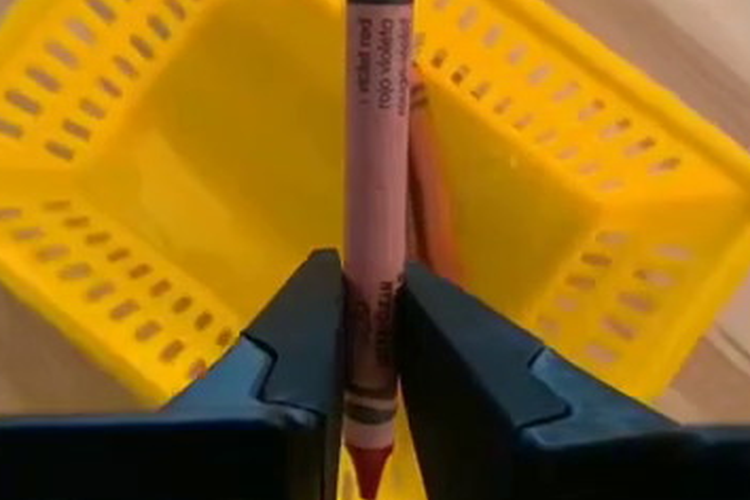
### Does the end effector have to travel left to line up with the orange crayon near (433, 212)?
No

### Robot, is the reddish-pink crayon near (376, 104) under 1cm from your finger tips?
No

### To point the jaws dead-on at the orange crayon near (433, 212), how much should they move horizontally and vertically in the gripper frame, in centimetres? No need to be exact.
Right by 2cm; down by 2cm

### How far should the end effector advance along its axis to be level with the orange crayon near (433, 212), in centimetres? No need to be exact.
8cm

